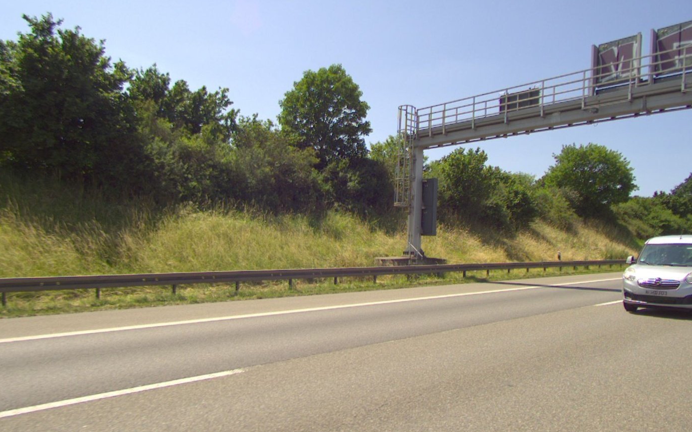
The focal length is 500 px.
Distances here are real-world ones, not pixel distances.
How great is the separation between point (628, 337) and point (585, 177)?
169 feet

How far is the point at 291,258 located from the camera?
2037cm

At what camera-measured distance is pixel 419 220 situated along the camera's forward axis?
24.5 m

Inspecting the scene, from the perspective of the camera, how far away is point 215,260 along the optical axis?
1791cm

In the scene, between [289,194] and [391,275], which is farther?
[289,194]

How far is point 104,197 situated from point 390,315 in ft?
47.4

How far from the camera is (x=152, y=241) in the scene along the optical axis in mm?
17867

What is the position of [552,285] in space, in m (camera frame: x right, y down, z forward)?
(7.79, 2.58, 19.37)

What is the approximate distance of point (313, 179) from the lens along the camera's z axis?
2757 centimetres

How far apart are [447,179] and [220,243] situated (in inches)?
853

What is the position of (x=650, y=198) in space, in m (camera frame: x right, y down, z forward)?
(39.74, -2.11, 68.37)

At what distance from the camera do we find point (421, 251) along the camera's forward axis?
24.6 meters

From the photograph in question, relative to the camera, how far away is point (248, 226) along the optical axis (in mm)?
21790

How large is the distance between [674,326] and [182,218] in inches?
669

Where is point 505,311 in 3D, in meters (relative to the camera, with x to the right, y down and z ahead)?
(3.60, 2.09, 11.46)

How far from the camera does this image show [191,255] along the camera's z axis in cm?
1771

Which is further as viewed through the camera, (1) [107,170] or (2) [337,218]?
(2) [337,218]

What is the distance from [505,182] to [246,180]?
81.3 feet

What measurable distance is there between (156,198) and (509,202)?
26802mm

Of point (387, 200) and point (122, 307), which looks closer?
point (122, 307)

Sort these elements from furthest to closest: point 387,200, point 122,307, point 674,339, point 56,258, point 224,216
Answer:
point 387,200
point 224,216
point 56,258
point 122,307
point 674,339

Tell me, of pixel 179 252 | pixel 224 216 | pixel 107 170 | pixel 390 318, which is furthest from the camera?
pixel 224 216

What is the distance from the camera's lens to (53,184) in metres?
18.8
